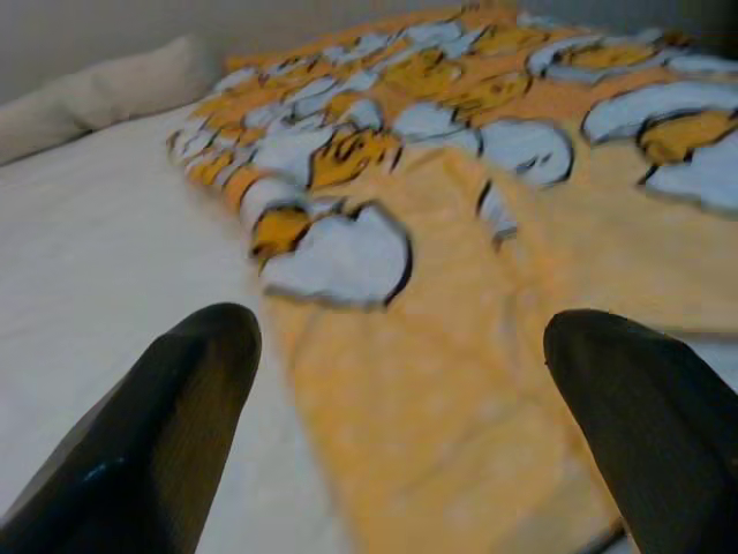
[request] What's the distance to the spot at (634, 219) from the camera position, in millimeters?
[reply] 316 millimeters
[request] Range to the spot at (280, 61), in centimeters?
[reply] 106.7 centimeters
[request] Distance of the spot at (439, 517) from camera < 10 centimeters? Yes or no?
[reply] no
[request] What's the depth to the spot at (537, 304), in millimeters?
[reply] 260 millimeters
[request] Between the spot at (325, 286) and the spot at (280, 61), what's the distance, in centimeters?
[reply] 90.3 centimeters
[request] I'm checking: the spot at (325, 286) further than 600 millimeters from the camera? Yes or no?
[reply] no
